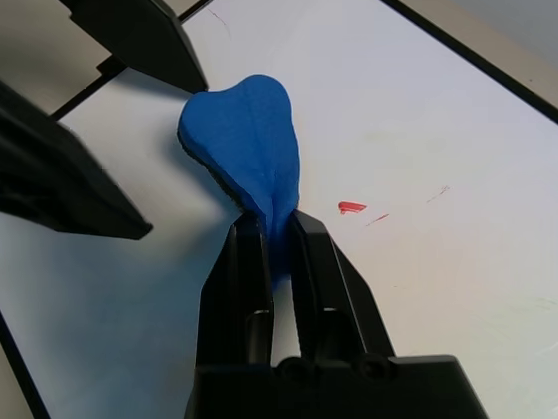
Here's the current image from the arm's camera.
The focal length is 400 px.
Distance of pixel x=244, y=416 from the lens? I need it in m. Close to 0.063 m.
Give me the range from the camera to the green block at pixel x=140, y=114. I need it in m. I can't tell, because I don't see any green block.
